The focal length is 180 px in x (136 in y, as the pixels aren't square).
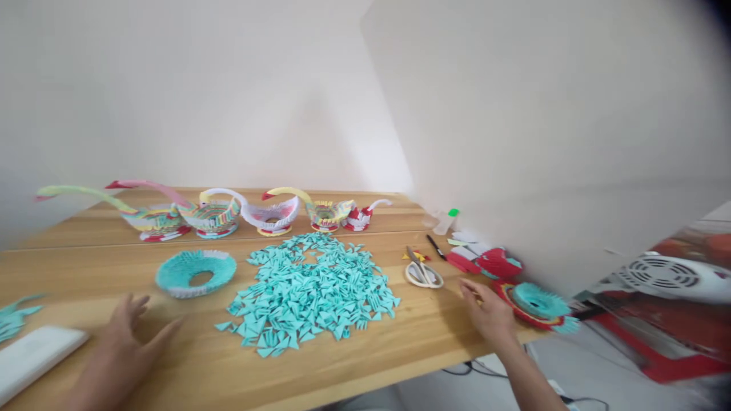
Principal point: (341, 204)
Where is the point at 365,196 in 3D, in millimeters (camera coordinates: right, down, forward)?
(98, -42, 735)

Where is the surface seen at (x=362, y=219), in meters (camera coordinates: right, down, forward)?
(0.071, 0.066, 0.589)

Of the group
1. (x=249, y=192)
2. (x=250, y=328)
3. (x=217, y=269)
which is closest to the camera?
(x=250, y=328)

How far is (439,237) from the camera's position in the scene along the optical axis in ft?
2.14

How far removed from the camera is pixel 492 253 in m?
0.49

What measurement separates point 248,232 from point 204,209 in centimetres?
14.9

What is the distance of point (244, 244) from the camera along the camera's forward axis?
0.49 m

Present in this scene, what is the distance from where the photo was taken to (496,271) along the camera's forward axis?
0.47 m

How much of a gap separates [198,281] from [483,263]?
731mm

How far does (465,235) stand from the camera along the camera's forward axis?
62.7 cm

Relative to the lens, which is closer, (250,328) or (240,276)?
(250,328)

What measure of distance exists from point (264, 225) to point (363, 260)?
295 mm

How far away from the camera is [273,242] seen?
50.3 cm

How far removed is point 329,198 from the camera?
2.222 ft

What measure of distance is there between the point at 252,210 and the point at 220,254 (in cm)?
18.7

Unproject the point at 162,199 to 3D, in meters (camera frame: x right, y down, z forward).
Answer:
(-0.435, -0.018, 0.435)

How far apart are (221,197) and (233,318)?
1.362ft

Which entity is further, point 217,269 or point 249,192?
point 249,192

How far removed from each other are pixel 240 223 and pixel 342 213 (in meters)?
0.33

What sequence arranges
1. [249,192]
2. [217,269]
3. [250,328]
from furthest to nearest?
[249,192]
[217,269]
[250,328]

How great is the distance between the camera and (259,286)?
1.230 feet

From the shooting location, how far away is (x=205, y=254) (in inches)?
15.22
